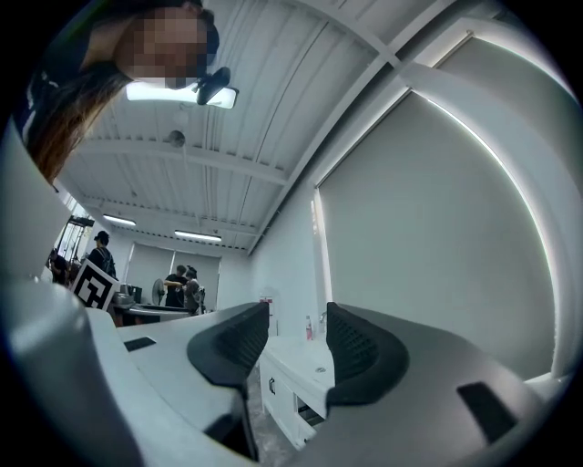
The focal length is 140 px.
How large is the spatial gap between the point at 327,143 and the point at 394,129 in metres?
0.843

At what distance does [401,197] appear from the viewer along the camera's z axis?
86.9 centimetres

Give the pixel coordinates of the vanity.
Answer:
(301, 374)

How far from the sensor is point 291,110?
4.297 feet

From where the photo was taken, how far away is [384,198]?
3.281 ft

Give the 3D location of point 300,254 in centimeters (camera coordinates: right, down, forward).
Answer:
(9.5, 27.7, 177.1)

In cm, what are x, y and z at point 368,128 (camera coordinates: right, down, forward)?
(81.0, -113.1, 115.5)

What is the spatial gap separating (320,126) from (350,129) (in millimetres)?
441

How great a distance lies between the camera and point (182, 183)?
2165mm

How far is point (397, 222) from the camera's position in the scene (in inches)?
34.54

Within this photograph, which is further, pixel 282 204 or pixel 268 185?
pixel 282 204

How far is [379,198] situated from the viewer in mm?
1048

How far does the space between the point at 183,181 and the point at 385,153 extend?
314.1 cm

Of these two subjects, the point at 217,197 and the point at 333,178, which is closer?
the point at 333,178

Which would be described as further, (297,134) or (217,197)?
(217,197)

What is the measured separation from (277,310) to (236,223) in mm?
2460

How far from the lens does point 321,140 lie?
147.9 centimetres

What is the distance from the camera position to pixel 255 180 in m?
2.279
